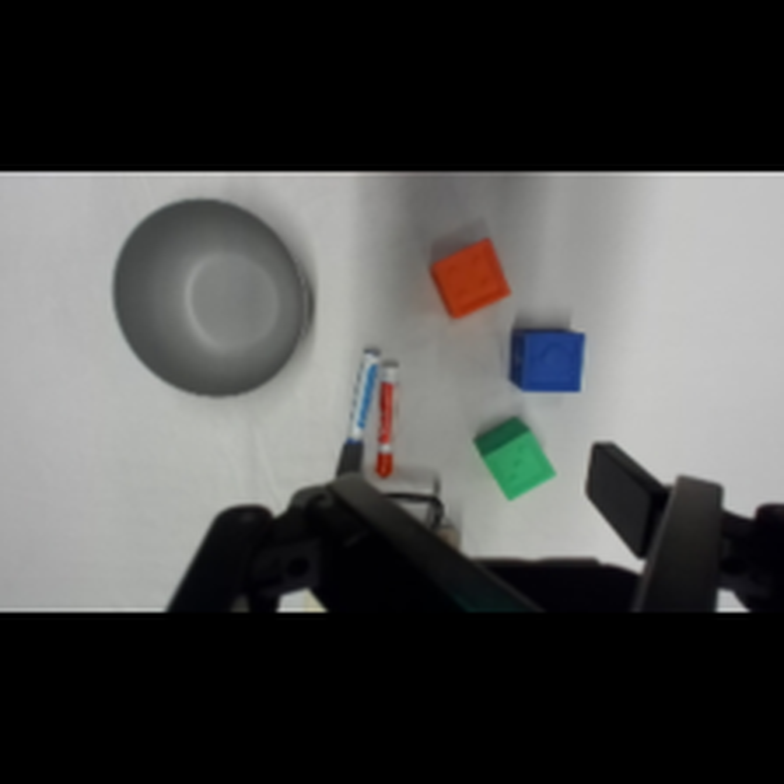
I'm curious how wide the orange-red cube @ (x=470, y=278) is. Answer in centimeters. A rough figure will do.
5 centimeters
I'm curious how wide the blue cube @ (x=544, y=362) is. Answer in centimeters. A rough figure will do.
6 centimeters
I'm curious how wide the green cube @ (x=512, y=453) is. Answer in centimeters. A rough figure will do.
5 centimeters
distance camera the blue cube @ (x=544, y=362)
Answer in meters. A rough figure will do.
0.39 meters
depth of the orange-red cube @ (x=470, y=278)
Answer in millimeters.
382 millimeters
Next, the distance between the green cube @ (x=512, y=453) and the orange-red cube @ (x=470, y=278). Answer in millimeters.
171 millimeters
